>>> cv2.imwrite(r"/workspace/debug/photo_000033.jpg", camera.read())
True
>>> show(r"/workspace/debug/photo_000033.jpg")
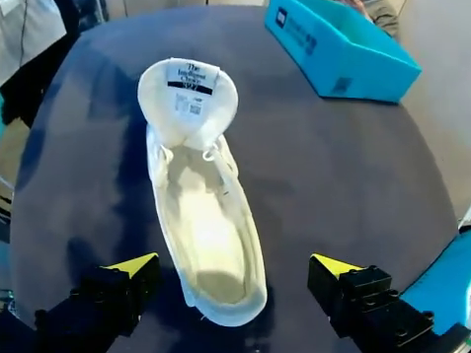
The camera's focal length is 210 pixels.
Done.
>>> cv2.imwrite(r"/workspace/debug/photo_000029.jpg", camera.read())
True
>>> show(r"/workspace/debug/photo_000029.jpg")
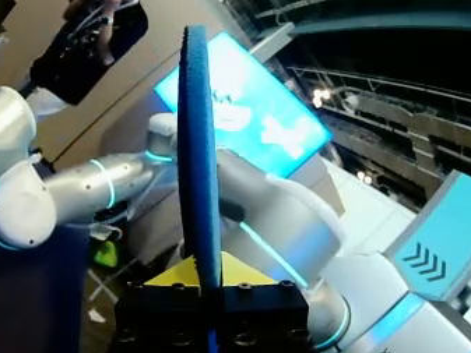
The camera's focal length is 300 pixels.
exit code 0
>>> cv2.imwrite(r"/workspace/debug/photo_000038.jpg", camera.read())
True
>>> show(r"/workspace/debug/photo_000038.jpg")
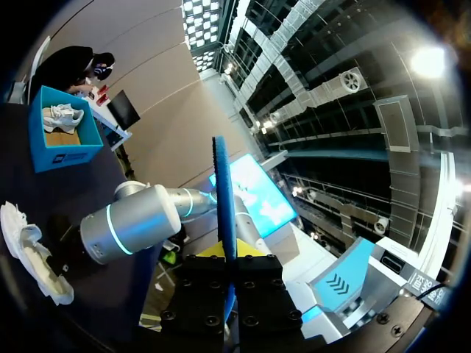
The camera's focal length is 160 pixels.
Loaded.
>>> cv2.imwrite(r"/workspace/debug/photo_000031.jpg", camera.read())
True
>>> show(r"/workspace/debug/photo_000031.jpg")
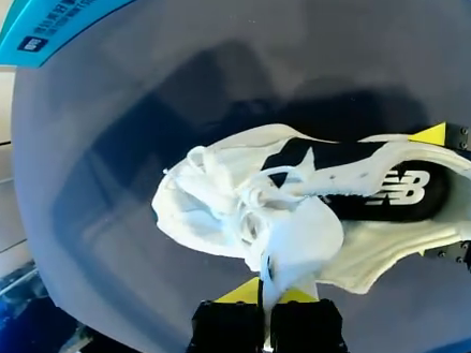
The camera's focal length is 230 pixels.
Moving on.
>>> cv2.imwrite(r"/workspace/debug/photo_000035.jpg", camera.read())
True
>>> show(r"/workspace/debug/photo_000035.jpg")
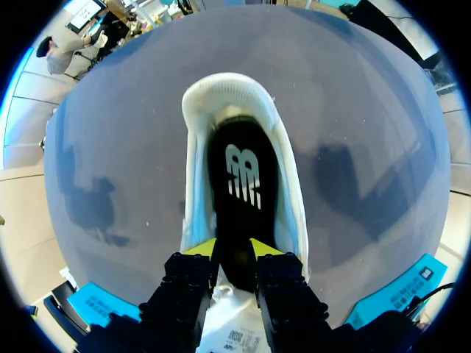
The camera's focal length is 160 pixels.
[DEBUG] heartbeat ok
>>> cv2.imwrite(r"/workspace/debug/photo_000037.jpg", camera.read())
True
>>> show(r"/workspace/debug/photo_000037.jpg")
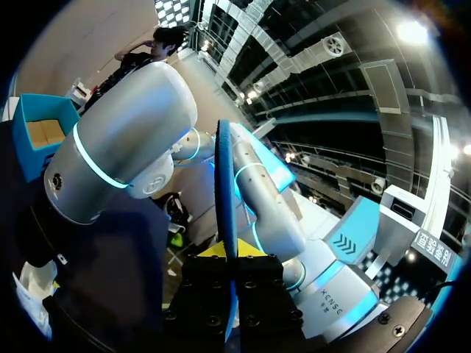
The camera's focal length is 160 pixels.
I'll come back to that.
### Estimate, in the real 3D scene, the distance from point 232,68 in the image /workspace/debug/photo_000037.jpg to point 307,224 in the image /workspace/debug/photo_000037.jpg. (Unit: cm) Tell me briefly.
I get 617.2 cm.

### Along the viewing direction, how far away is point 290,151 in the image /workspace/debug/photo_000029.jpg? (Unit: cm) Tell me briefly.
I'd estimate 168.5 cm.

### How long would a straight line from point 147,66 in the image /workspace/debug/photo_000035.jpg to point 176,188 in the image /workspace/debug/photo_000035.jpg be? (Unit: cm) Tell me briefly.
~22.1 cm

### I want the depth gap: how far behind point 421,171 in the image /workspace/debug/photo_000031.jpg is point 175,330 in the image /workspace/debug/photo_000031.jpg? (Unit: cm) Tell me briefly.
The gap is 16.8 cm.

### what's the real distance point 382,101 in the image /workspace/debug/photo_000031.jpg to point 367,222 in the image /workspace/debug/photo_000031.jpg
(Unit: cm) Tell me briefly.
I'd say 11.8 cm.

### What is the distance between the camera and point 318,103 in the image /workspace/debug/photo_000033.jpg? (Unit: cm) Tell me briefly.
Depth: 37.3 cm.

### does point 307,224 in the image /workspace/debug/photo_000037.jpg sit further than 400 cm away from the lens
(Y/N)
N

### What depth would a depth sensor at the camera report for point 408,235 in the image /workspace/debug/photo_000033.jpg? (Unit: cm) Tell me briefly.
I'd say 27.0 cm.

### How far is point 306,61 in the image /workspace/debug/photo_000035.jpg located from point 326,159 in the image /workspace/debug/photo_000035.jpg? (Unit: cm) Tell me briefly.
It's about 14.5 cm.

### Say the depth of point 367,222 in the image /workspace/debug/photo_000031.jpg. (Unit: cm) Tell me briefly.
That's 16.3 cm.

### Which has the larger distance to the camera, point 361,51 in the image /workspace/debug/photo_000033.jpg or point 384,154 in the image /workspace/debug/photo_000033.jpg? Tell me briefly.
Point 384,154 in the image /workspace/debug/photo_000033.jpg.

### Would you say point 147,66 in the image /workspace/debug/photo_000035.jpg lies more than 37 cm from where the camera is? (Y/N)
N

